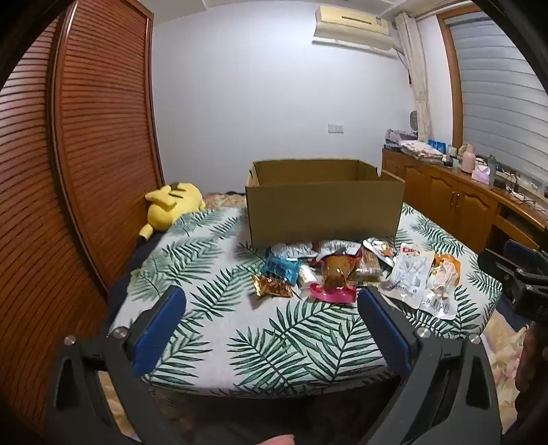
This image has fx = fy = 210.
What depth does the camera see point 204,193 at? Roughly is fine.
Answer:
about 2.2 metres
I want to know how far point 261,395 is from point 188,64. Roughly is fine.
Answer:
about 2.4 metres
Could you work out the distance between point 129,124 and point 207,322? Roughly is fine.
Answer:
about 1.0 metres
Tell me how far into the scene point 129,124 sits, measured from the camera. Roughly is fine.
Answer:
about 0.8 metres
Distance, point 223,200 to point 204,193? Roughly is fine.
Answer:
about 1.0 metres
I need to know which is nearer the camera, point 207,322 or point 223,200.
Answer:
point 207,322
